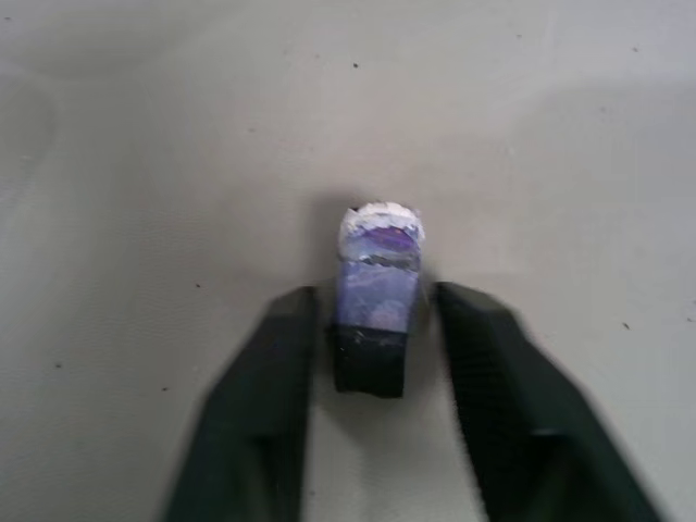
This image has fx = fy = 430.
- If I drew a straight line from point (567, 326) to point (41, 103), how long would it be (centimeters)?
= 14.7
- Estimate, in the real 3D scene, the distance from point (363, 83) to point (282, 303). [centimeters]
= 6.7
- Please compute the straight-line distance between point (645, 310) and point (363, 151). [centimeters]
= 7.8
